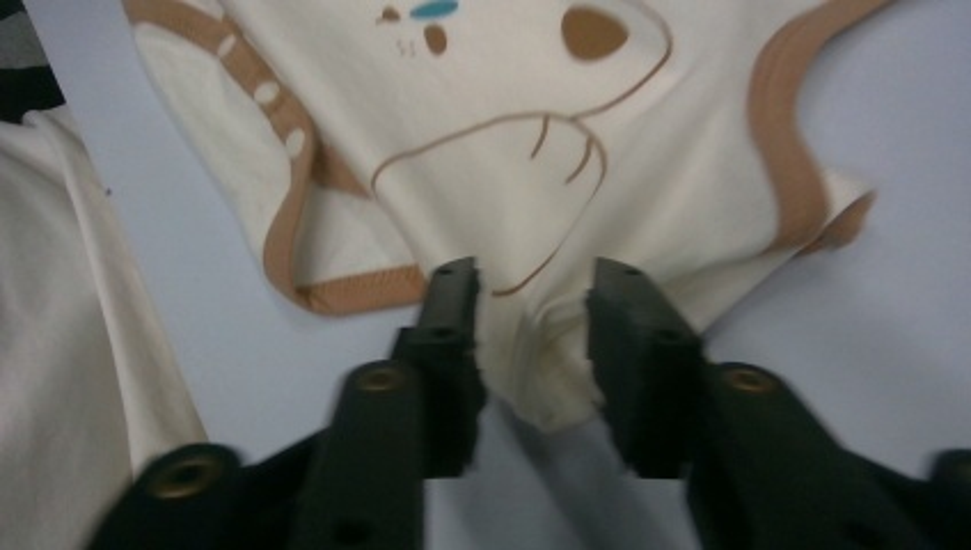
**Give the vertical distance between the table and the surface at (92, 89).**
It's 0.00 m up.

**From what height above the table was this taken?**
It's 0.12 m up.

